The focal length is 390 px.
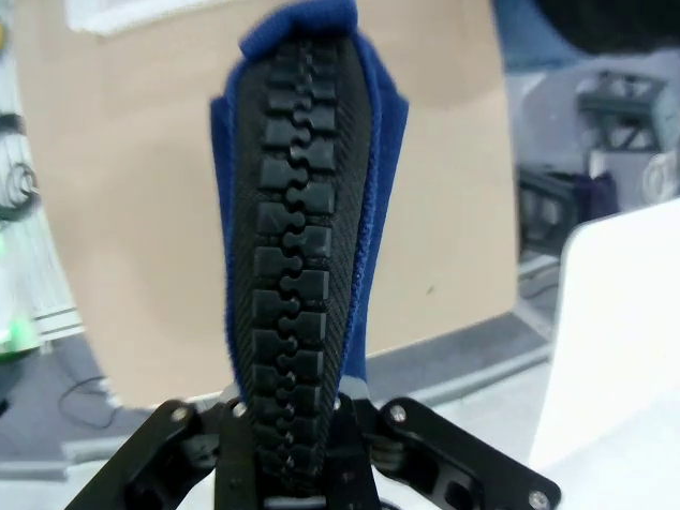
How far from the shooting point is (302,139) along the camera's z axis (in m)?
0.063

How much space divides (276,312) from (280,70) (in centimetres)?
4.3

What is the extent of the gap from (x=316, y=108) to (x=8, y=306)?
0.638 metres

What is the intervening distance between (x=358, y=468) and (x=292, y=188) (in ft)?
0.211

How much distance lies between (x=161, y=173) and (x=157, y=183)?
0.042 feet

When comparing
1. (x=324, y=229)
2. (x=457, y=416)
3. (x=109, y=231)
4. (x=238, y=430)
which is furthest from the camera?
(x=457, y=416)

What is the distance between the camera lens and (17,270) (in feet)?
1.443

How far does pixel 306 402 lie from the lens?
0.073 meters

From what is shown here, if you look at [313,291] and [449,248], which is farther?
[449,248]

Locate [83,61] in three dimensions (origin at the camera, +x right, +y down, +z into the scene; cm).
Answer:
(-28.4, -21.8, 33.0)

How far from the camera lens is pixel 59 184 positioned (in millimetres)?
364

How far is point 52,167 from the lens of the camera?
14.05 inches

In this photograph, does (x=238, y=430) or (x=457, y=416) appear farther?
(x=457, y=416)

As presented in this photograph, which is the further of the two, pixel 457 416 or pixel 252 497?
pixel 457 416

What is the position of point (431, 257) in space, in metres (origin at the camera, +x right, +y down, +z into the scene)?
(0.112, 0.003, 0.470)

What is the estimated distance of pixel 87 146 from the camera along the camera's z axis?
14.24 inches

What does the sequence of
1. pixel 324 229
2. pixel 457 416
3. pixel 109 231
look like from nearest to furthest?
pixel 324 229
pixel 109 231
pixel 457 416

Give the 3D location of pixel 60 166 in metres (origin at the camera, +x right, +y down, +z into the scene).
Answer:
(-0.318, -0.104, 0.360)

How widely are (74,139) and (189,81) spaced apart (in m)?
0.152

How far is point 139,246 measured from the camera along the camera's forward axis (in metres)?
0.405

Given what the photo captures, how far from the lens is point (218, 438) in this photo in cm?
9.7

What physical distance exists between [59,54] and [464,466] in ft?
1.682

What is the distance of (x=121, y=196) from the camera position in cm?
38.5
